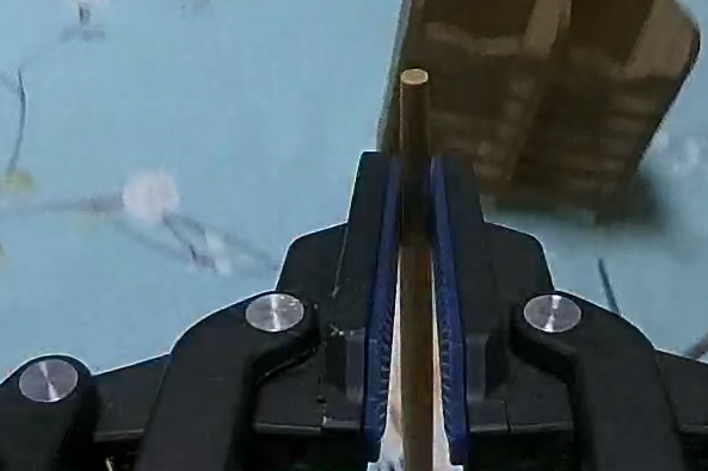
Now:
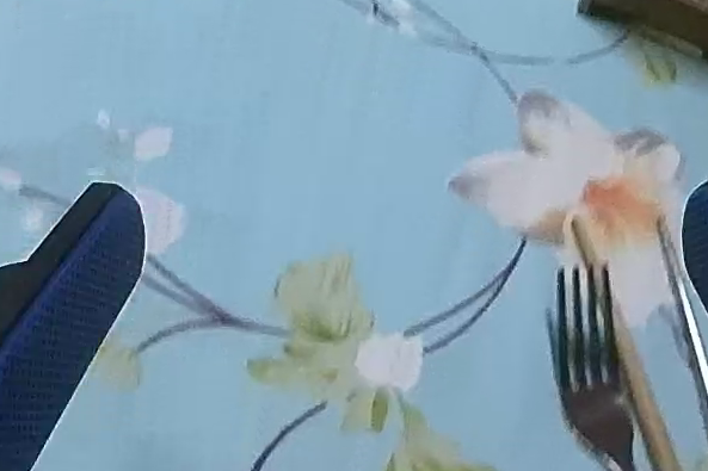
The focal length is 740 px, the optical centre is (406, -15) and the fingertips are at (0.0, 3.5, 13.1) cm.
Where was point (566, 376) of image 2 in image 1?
out of view
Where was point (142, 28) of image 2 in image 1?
[13, 326]
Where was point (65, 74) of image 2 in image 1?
out of view
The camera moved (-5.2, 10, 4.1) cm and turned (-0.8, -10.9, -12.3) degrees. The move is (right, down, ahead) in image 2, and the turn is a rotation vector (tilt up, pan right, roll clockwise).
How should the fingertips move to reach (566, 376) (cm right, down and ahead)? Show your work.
Same point in image 1: out of view, so can't triangulate
Estimated depth ≈ 20.2 cm
Right of the camera ≈ 4.9 cm
Down from the camera ≈ 12.1 cm
Offset = (right, down, depth) − fingertips = (4.9, 12.1, 20.2) − (0.0, 3.5, 13.1) = (4.9, 8.6, 7.1) cm
Between the fingers? no
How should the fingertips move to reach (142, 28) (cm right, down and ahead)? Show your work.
Same point in image 1: (13, 326)
Lens distortion: too large to triangulate
Estimated depth ≈ 26.9 cm
Right of the camera ≈ -10.1 cm
Down from the camera ≈ 1.6 cm
Offset = (right, down, depth) − fingertips = (-10.1, 1.6, 26.9) − (0.0, 3.5, 13.1) = (-10.1, -1.9, 13.8) cm
Between the fingers? no
